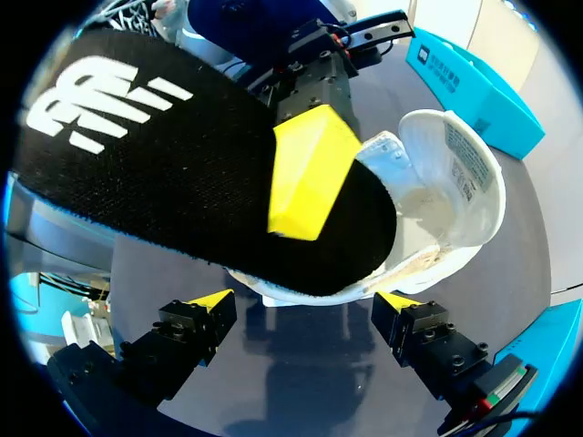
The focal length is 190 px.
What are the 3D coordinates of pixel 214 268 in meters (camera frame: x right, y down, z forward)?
(-0.103, 0.051, 0.198)

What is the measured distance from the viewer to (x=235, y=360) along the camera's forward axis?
0.534ft

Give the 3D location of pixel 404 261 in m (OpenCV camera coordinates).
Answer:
(0.053, 0.020, 0.091)

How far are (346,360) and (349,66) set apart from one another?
241 mm

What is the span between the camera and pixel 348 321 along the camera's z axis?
174 mm

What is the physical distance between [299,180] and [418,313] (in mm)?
68

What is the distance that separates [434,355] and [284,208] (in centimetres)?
6.8

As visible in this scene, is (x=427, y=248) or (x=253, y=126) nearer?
(x=253, y=126)

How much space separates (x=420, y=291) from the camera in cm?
17.7

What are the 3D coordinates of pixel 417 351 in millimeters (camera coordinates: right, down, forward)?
(41, 47, 49)

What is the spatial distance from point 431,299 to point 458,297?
4.8cm

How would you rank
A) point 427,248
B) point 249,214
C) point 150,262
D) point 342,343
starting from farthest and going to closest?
1. point 150,262
2. point 342,343
3. point 427,248
4. point 249,214

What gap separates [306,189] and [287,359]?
0.188m

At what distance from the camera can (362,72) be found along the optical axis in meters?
0.323

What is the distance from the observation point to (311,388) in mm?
150

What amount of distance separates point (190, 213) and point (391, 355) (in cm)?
22.3

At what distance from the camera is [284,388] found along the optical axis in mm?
151

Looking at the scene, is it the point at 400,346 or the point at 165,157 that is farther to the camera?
the point at 400,346

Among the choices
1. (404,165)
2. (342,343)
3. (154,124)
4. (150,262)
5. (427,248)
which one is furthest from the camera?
(150,262)

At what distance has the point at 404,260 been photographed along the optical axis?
0.091 meters

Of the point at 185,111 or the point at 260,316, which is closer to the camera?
the point at 185,111

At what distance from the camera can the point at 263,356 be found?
0.165 meters

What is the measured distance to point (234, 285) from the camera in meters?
0.191
